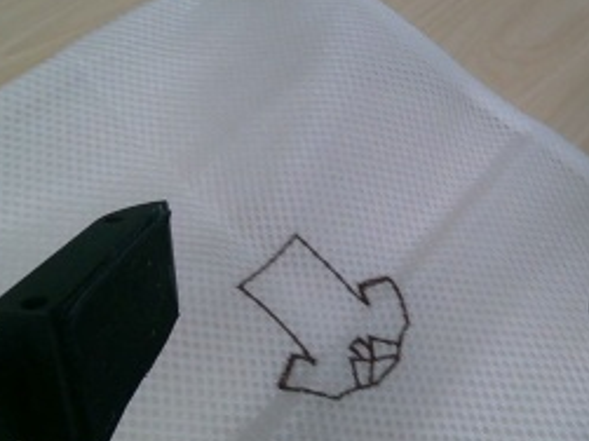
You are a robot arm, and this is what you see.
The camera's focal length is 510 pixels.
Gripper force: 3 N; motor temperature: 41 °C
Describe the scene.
A white, textured fabric lies on a light wood-grain surface. A dark outline resembling a T-shirt or a wide arrow is drawn on it, with a small bow-like detail. A black gripper part enters from the left.

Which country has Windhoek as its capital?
Namibia

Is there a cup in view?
No, there isn't.

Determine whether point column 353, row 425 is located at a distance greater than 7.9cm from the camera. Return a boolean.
true

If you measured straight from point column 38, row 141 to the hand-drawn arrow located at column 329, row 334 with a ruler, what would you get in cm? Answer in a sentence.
Point column 38, row 141 and the hand-drawn arrow located at column 329, row 334 sit about 15.8cm from each other.

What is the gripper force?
3 N

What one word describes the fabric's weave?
Mesh

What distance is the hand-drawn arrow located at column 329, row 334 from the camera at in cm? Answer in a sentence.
The camera sees the hand-drawn arrow located at column 329, row 334 at a depth of 19.9cm.

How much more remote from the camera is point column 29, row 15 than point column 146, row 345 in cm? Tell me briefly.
Depth-wise, point column 29, row 15 exceeds point column 146, row 345 by 19.4cm.

